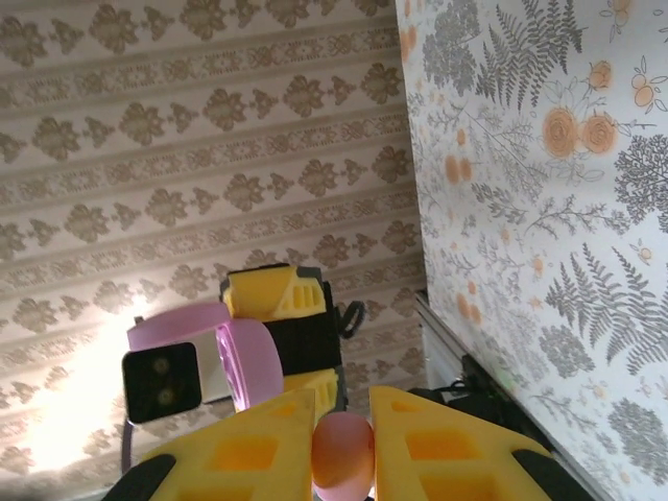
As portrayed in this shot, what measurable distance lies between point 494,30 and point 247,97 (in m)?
0.424

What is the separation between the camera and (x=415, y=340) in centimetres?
86.6

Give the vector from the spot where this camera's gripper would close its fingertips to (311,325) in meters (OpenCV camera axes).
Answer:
(-0.015, 0.006, 0.131)

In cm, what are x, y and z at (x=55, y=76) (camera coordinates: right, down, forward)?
(-43.5, -26.8, 62.3)

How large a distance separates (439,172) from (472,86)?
0.508 ft

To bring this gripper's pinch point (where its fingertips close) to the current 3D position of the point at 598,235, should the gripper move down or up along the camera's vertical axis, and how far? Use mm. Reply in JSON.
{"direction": "up", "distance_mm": 47}

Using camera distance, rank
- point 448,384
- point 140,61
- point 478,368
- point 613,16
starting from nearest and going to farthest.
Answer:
point 613,16, point 478,368, point 140,61, point 448,384

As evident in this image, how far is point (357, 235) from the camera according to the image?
0.781 meters

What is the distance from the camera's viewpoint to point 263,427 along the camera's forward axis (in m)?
0.072

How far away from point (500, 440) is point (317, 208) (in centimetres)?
70.0

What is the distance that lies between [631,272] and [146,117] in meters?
0.684

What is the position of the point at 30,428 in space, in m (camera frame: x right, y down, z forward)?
(-0.589, 0.343, 0.775)

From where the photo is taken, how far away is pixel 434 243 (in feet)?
2.182

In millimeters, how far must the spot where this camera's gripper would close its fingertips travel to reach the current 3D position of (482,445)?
37

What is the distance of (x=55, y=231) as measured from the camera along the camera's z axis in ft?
2.245

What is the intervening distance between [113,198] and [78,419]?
447mm

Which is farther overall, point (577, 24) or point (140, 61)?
point (140, 61)

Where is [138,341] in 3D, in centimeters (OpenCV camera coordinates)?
(-7.6, 3.5, 15.5)

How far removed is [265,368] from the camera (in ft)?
0.517

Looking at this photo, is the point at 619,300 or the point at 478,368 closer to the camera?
the point at 619,300

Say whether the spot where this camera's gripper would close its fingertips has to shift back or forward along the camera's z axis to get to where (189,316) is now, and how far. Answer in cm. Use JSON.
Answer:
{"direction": "forward", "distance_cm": 6.3}

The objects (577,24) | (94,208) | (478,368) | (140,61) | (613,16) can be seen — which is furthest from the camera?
(94,208)

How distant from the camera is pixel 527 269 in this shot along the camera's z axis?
1.371 feet

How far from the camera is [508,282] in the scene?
461 millimetres

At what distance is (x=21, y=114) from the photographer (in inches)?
24.76

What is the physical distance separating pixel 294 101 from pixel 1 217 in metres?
0.521

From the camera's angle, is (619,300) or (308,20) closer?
(619,300)
